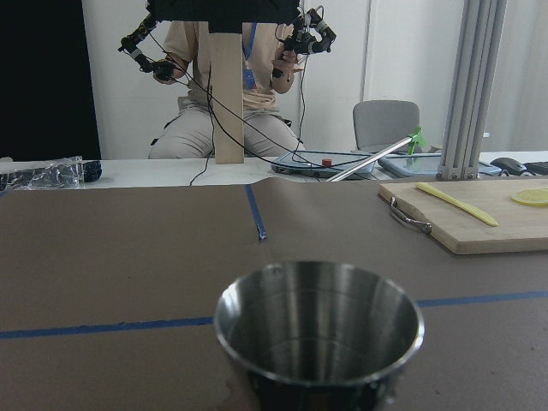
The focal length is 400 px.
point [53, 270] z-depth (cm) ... 41.3
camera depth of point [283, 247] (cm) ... 46.9
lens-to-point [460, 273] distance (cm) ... 41.2
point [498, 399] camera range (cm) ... 25.6
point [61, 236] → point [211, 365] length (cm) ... 31.2
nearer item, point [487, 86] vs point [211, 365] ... point [211, 365]
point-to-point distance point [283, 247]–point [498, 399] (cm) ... 26.3
